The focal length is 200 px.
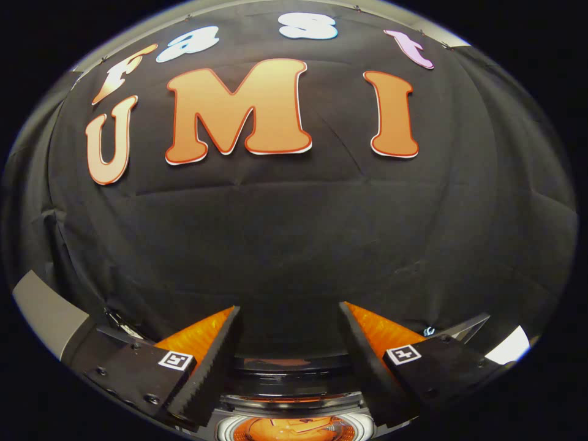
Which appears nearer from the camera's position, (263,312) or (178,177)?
(178,177)

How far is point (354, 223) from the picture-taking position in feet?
1.709

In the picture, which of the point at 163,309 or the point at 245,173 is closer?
the point at 245,173

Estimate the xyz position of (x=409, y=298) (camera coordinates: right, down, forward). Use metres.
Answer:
(0.479, 0.365, 0.648)

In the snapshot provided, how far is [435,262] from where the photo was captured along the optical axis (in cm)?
59.3

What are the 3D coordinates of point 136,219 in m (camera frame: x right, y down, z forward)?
(-0.500, -0.006, 0.477)

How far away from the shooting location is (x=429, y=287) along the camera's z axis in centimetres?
63.9

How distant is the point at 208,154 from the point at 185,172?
0.084 m

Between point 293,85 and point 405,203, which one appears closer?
point 293,85

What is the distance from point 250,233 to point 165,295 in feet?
1.558

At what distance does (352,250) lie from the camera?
546 mm

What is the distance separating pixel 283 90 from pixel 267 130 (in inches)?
5.42

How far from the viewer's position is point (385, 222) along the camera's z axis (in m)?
0.525

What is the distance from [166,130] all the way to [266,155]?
0.306 metres

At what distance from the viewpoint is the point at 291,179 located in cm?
47.3

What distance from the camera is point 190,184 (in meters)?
0.458

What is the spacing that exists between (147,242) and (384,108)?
2.791 ft

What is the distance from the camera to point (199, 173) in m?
0.451

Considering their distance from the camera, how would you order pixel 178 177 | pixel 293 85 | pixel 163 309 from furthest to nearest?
1. pixel 163 309
2. pixel 178 177
3. pixel 293 85

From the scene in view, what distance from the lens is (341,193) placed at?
0.492m

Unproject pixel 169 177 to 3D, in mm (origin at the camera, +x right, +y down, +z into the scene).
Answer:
(-335, -136, 446)

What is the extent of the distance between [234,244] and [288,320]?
0.382 m

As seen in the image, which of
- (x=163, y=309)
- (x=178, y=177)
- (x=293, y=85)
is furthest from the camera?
(x=163, y=309)
